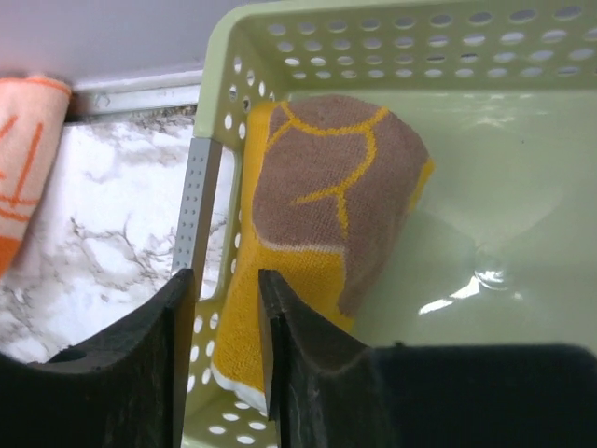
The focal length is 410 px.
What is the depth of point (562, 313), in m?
0.200
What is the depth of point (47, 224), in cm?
33.5
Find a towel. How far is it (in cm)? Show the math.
Location: (338, 163)
Endpoints: (218, 382), (362, 101)
Size in pixels = sqrt((362 - 218)^2 + (382 - 101)^2) = 316 px
True size ≈ 14.1 cm
Depth = focal length * true size / size in pixels = 410 * 14.1 / 316 = 18.3 cm
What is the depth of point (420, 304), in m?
0.225
